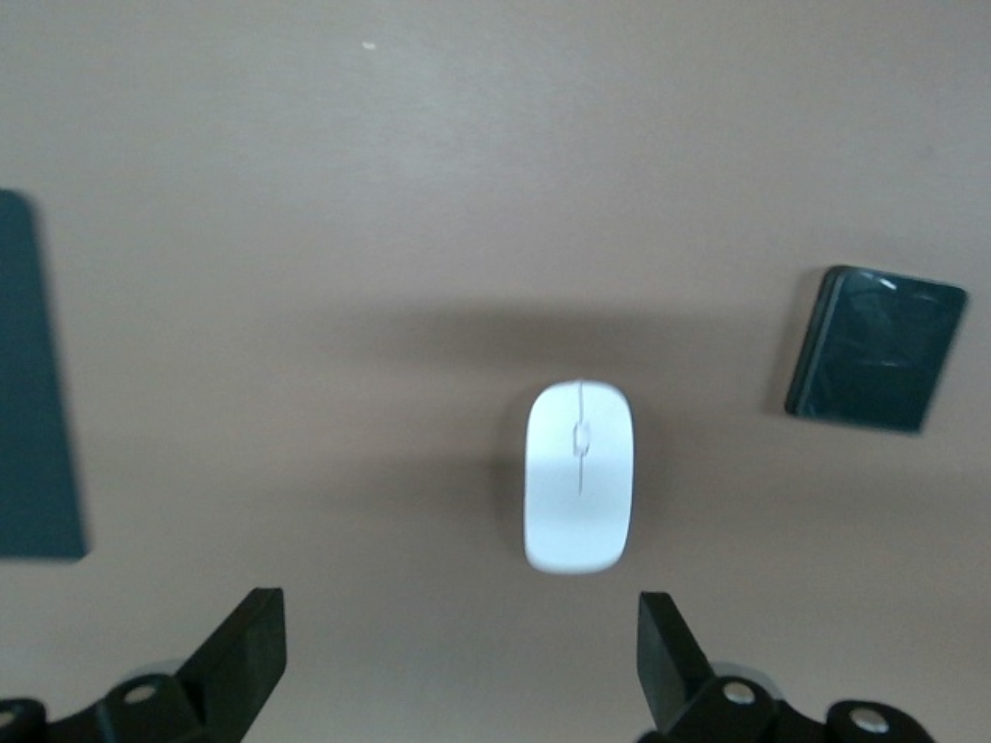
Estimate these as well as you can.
If the image centre were the origin and the x-axis pointed left, would the phone at <875, 369>'s x value be negative or positive? Negative.
Which side of the mouse at <578, 477> needs a block so the phone at <875, 369> can't slide sideways into it, right or left, from the camera's view? Right.
